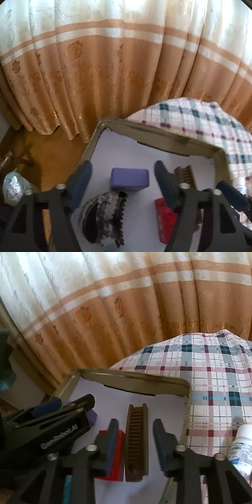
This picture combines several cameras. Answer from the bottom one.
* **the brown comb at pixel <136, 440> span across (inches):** 1.0
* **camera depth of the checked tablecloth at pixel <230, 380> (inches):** 6.9
